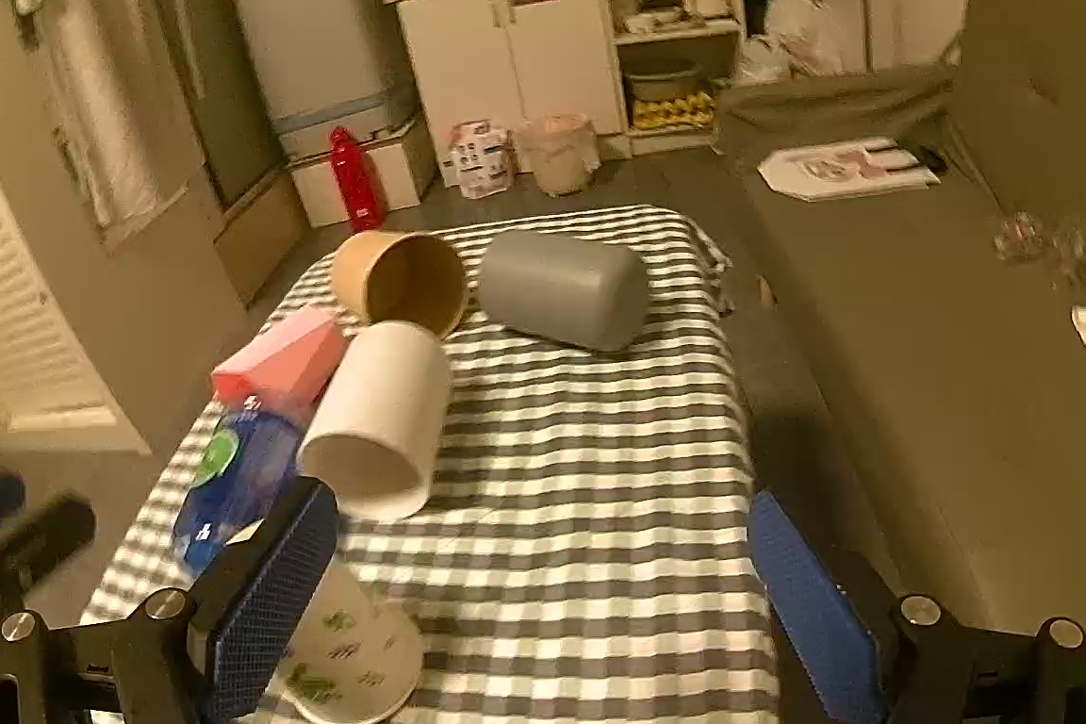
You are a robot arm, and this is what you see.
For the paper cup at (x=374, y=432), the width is 66 mm.
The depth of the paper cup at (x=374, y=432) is 269 mm.
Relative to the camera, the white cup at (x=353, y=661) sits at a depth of 191 mm.
